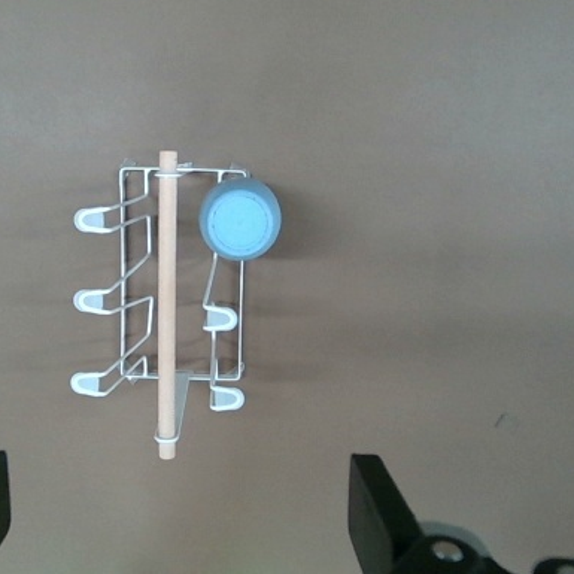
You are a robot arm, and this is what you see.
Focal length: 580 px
The sideways and vertical offset from the gripper's axis to the wooden rod is 28 mm to the left and 10 mm up.
The sideways and vertical offset from the gripper's axis to the cup is 30 mm to the right and 76 mm up.
Looking down the gripper's axis, the fingertips are behind the wooden rod by 292 mm.
